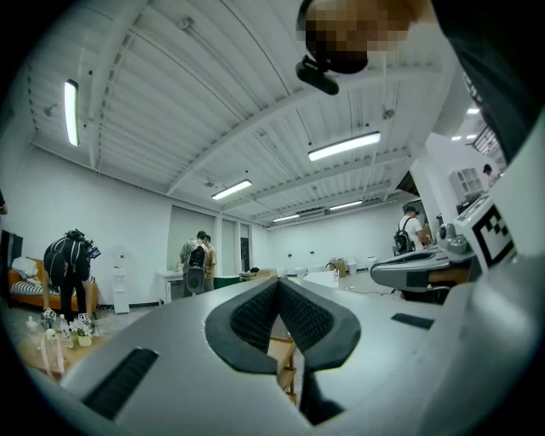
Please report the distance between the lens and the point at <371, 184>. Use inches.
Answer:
134.4 inches
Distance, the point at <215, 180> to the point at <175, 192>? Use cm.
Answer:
134.1 centimeters
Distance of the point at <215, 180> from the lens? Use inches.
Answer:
98.6 inches
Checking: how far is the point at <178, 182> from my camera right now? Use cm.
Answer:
226.7 centimeters
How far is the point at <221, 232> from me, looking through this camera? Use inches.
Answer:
167.2 inches
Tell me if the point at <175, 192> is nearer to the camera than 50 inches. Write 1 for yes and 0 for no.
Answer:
0
